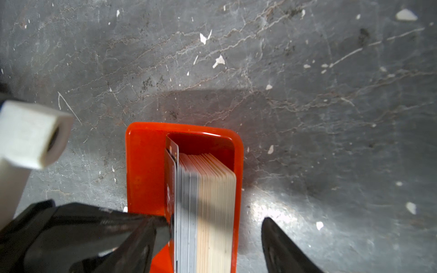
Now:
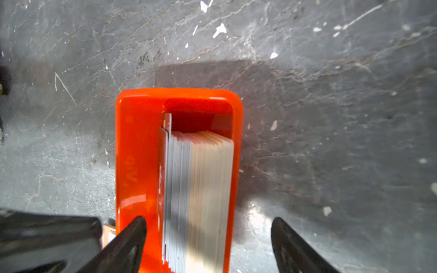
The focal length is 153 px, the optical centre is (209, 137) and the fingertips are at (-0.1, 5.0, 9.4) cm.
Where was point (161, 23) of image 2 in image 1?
[163, 51]
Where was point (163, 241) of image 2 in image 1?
[175, 259]
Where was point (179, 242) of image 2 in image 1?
[189, 259]
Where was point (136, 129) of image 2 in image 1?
[145, 155]
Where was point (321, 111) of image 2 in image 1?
[312, 138]
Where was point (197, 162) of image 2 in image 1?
[203, 191]
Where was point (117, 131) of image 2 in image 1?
[127, 157]
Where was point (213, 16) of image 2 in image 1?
[212, 48]
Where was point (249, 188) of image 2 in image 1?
[250, 204]
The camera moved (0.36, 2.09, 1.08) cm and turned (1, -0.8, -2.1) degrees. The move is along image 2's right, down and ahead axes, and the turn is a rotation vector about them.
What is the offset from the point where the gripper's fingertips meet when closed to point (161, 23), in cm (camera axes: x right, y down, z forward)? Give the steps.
Match in image 1: (163, 51)
Lens distortion: small
Corrected for the turn = (163, 51) rotated by (-1, 0.8, 2.1) degrees = (169, 53)
Parallax in y = 53 − 23 = 30 px
Pixels from centre = 53 − 137 = -84 px
Depth = (focal length × move down − pixels from centre × move ahead) / parallax = (153 × 2.09 − (-84) × 1.08) / 30 = (319.77 − (-90.72)) / 30 = 410.49 / 30 = 13.7 cm
Right of the camera ≈ -4.2 cm
Down from the camera ≈ -9.6 cm
From the fingertips = (right, down, depth) − fingertips = (-4.2, -9.6, 13.7) − (-0.1, 5.0, 9.4) = (-4.1, -14.6, 4.3) cm
Would the fingertips close on that exact spot? no
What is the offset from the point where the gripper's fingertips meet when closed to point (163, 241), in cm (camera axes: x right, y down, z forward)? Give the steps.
Match in image 1: (175, 259)
Lens distortion: small, but non-square pixels can throw off triangulation
Depth by eye ≈ 10.4 cm
Right of the camera ≈ -3.1 cm
Down from the camera ≈ 6.7 cm
From the fingertips = (right, down, depth) − fingertips = (-3.1, 6.7, 10.4) − (-0.1, 5.0, 9.4) = (-3.0, 1.7, 1.0) cm
Would the fingertips close on that exact spot? no
